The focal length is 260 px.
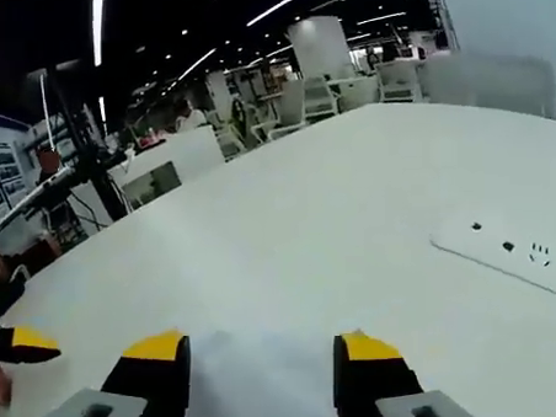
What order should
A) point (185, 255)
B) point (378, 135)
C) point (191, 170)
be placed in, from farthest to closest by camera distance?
point (191, 170)
point (378, 135)
point (185, 255)

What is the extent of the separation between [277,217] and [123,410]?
0.237m

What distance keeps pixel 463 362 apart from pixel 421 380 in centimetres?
2.5

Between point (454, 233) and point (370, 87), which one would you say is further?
point (370, 87)

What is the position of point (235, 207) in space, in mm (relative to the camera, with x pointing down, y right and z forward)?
(-2, -55, 332)

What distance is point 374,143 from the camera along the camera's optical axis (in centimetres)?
41.0

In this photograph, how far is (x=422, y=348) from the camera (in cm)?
10.4

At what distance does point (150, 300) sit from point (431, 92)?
3.068 feet

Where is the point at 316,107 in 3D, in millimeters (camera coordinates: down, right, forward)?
(-1288, 504, 3107)

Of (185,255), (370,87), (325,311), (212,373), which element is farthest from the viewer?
(370,87)

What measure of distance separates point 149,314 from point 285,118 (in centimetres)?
209.1

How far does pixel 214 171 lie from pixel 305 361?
47.2 cm

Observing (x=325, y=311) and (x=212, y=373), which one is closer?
(x=212, y=373)

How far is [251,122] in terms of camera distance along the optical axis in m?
2.341

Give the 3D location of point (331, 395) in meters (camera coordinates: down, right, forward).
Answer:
(0.089, 0.027, 0.098)

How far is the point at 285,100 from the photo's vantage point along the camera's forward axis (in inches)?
83.58

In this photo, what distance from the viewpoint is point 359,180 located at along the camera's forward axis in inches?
11.77

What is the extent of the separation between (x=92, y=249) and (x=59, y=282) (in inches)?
3.64

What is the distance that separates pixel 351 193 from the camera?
27.3 centimetres

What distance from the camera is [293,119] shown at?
2.012 metres

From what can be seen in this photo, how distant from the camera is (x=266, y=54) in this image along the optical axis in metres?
4.728

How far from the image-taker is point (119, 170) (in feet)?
5.004

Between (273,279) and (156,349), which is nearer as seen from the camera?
(156,349)
